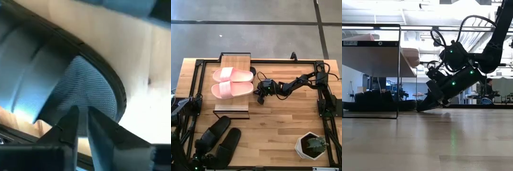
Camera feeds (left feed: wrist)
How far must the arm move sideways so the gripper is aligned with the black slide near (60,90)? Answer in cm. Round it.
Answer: 2 centimetres left.
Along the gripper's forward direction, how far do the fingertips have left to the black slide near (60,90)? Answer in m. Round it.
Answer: 0.04 metres forward.
